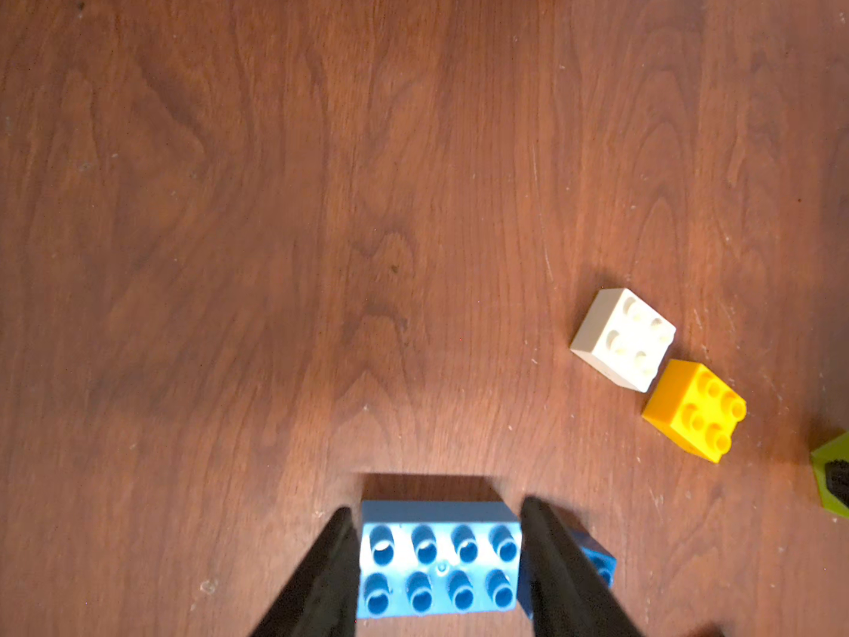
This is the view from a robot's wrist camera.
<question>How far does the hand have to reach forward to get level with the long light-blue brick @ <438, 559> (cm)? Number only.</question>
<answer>2.6</answer>
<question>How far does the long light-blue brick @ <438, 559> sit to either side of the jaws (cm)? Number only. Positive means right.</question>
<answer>-0.4</answer>
